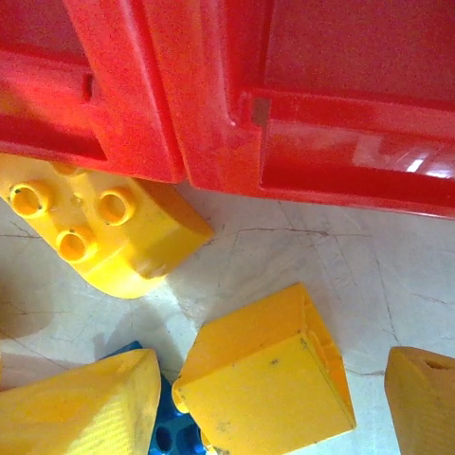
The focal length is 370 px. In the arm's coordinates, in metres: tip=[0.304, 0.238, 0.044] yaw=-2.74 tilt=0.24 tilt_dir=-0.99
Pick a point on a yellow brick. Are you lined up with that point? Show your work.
Yellow brick: at (263, 386)
Spot straight below the gripper: (271, 369)
Gap right in the image ≈ -0.002 m
Gap up in the image ≈ 0.000 m
Image right, in the arm's axes = (cos(yaw), sin(yaw)) = (cos(-2.74), sin(-2.74)) = (-0.920, -0.391)
Image up, in the arm's axes = (-sin(yaw), cos(yaw)) = (0.391, -0.920)
Move = gap right × image right + gap up × image up = -0.002 × (-0.920, -0.391) + 0.000 × (0.391, -0.920) = (0.002, 0.001) m
Goal = tip + move = (0.304, 0.238) + (0.002, 0.001) = (0.306, 0.239) m
Distance to move = √(0.002² + 0.001²) = 0.002 m
Lined up (within 0.02 m)? 0.002 < 0.02, so yes
